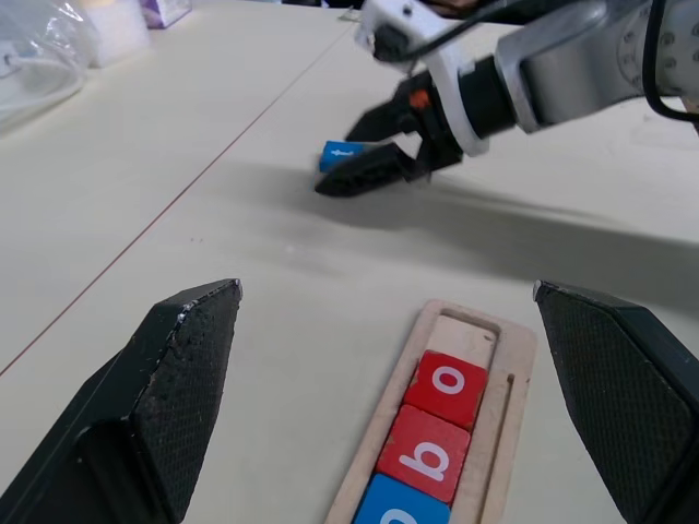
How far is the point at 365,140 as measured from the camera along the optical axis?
0.299m

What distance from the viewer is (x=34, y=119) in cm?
35.4

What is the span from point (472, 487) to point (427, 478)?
0.017 m

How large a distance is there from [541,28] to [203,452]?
0.809 ft

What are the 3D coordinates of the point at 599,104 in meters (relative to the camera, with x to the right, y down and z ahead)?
(0.131, -0.084, 0.223)

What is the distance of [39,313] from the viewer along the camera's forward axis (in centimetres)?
21.3

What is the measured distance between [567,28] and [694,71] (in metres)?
0.059

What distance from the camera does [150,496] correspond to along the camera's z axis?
6.2 centimetres

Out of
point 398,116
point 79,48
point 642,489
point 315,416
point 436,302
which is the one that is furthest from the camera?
point 79,48

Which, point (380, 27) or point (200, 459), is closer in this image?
point (200, 459)

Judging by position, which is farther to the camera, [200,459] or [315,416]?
[315,416]

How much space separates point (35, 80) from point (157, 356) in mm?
395

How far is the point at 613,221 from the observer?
27.7 cm

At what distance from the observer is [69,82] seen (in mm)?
375

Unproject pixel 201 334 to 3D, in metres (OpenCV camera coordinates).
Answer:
(-0.026, 0.013, 0.077)

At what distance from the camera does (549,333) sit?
0.095 metres

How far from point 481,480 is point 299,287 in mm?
126

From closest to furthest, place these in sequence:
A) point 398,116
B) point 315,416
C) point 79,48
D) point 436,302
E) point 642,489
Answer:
point 642,489, point 315,416, point 436,302, point 398,116, point 79,48

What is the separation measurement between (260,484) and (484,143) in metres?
0.215

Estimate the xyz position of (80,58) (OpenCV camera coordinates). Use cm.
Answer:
(-24.1, -18.5, 37.9)

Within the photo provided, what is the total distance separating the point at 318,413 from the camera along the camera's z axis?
18.1cm

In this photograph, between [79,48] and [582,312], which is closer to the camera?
[582,312]

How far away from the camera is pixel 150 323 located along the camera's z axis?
7.0 centimetres
